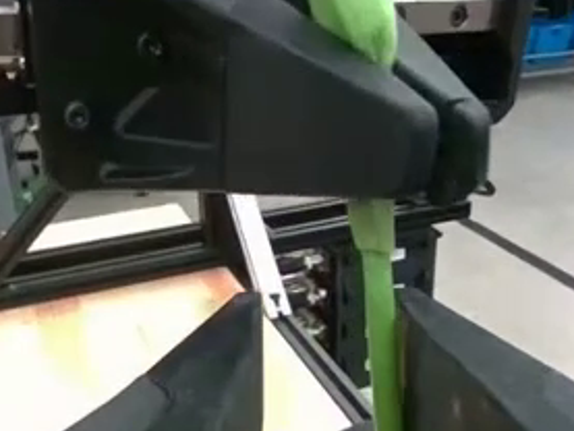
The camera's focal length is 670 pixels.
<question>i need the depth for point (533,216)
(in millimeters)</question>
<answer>2926 millimeters</answer>
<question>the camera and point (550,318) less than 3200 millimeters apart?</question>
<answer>Yes</answer>
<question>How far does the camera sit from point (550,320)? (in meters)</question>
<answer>2.178 meters</answer>
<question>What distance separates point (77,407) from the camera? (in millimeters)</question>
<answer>456 millimeters</answer>
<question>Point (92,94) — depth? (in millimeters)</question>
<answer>125 millimeters</answer>
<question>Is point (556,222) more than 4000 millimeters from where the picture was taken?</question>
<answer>No</answer>
